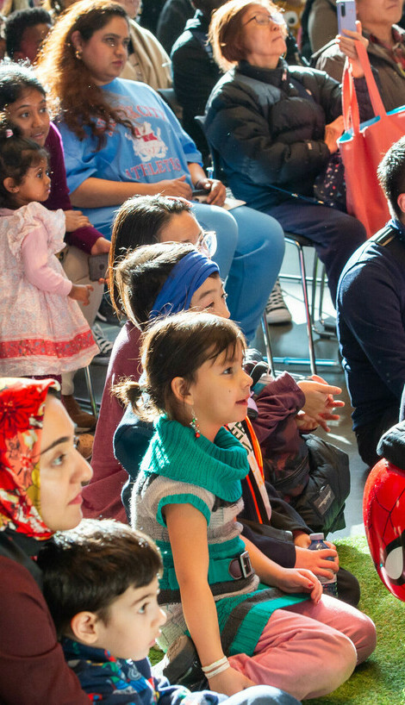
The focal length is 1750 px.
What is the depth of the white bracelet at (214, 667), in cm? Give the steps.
Edge pixels: (204, 673), (228, 661)
Actual span ≈ 5.1 cm
Span in the image = √((228 - 204)² + (673 - 661)²) = 27 px
Depth = focal length × actual span / span in the image = 1750 × 5.1 / 27 = 330.6 cm
